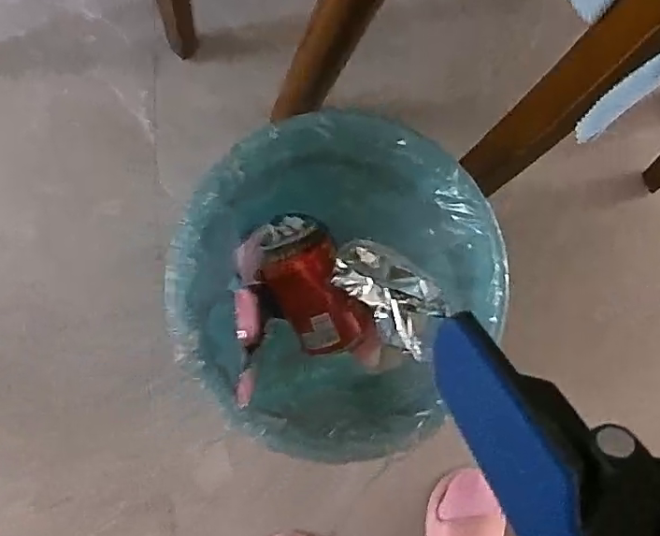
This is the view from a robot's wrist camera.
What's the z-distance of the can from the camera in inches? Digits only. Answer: 19.9
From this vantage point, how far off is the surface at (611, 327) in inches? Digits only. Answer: 29.5
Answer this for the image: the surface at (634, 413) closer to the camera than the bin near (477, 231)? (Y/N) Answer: N
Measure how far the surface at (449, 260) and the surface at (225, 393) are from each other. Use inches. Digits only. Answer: 8.4
